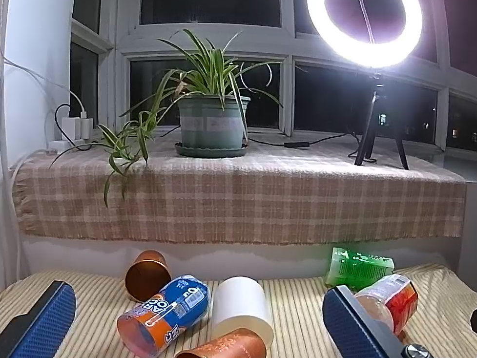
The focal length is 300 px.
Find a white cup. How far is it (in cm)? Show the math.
Location: (241, 307)
Endpoints: (212, 308), (271, 313)
Apparent size = √((271 - 212)² + (313 - 308)²) = 59 px
Physical size ≈ 6.8 cm
Distance = focal length × physical size / apparent size = 300 × 6.8 / 59 = 34.6 cm
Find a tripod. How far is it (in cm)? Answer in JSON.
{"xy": [365, 14], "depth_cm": 45.5}
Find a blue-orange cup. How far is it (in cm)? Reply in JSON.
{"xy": [165, 317], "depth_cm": 32.1}
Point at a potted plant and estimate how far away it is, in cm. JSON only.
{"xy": [212, 121], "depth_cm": 53.3}
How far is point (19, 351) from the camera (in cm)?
6.6
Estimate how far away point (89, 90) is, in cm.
104.6
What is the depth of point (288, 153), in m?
0.611
